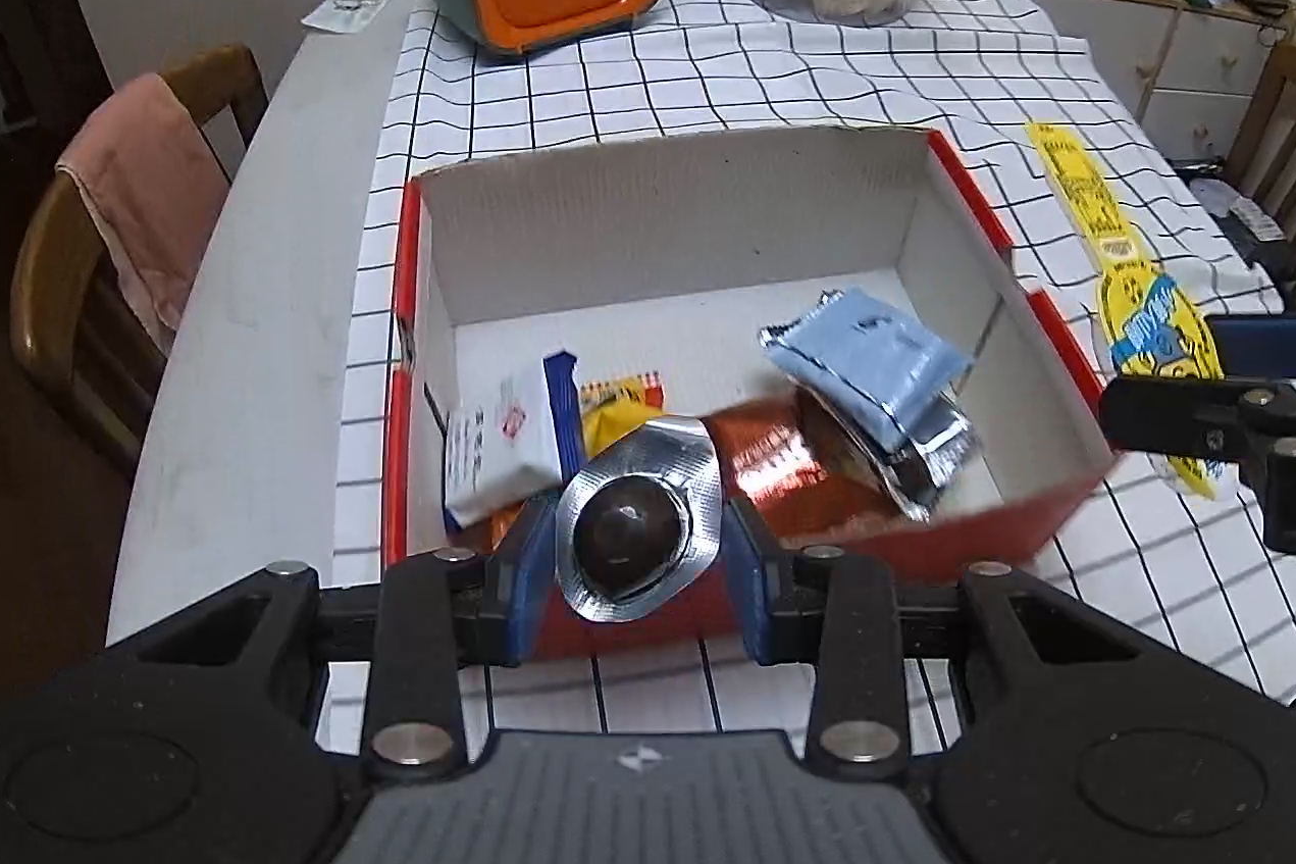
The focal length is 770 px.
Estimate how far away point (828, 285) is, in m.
0.46
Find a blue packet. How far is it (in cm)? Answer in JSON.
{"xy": [863, 353], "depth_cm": 32.6}
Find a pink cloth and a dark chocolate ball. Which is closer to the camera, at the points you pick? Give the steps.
Pink cloth: at (144, 169), depth: about 59.9 cm
Dark chocolate ball: at (625, 538), depth: about 15.6 cm
Compare the depths: 15.6 < 59.9
Closer to the camera: dark chocolate ball
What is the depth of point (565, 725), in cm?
29.5
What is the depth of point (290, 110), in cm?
61.4
